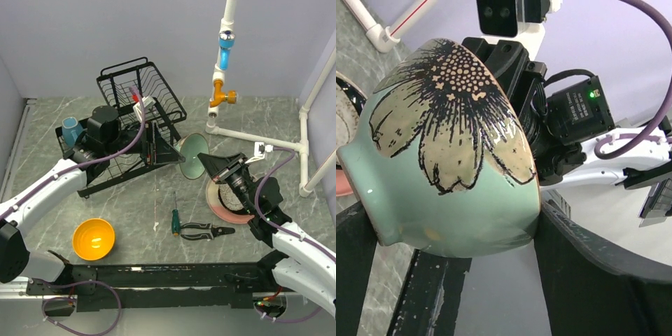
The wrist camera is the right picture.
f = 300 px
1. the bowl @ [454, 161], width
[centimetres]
7.0
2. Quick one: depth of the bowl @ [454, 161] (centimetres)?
11.5
